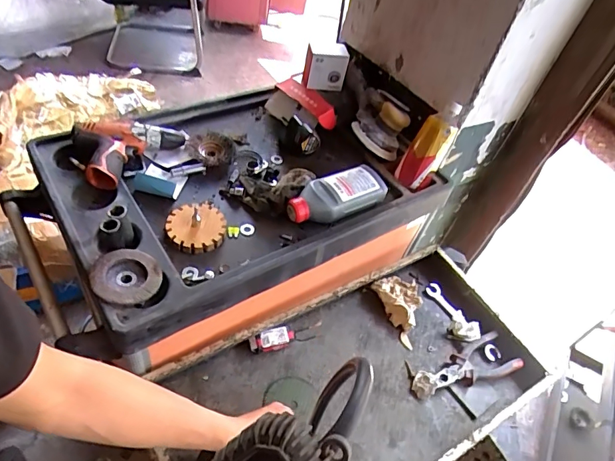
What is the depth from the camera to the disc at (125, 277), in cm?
63.8
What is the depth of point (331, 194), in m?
0.75
